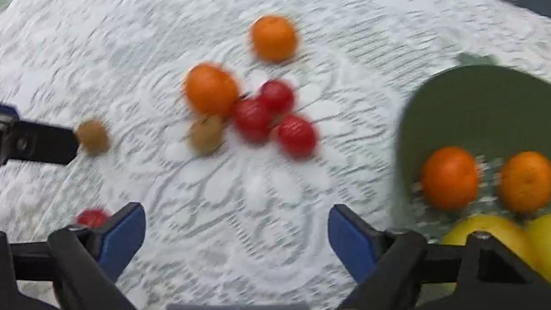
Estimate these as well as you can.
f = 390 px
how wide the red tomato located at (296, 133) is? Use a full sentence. The real width of the red tomato located at (296, 133) is roughly 1.2 in.
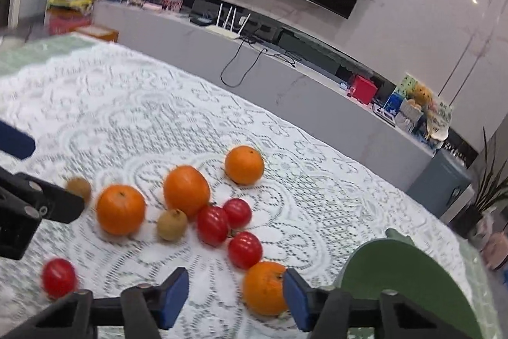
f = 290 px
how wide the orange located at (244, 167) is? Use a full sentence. The real width of the orange located at (244, 167) is roughly 1.7 in.
